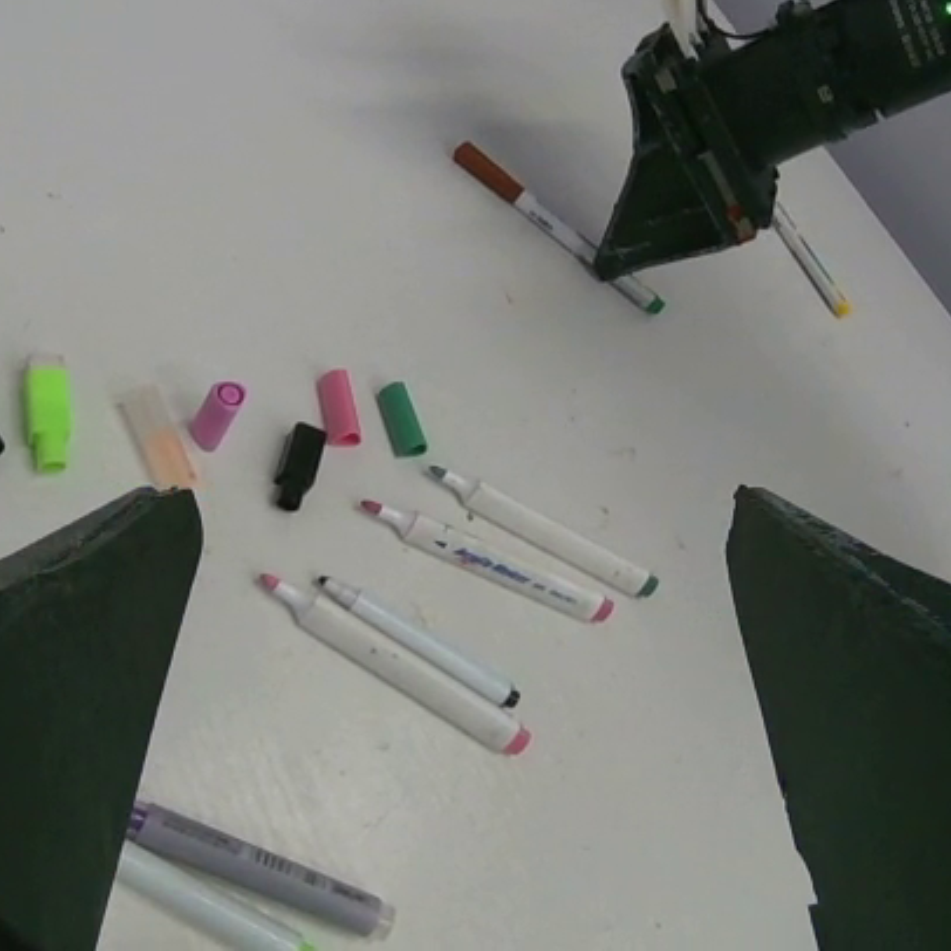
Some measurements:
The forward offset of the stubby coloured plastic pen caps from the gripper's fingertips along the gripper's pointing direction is eleven centimetres.
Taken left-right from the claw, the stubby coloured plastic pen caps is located fourteen centimetres left.
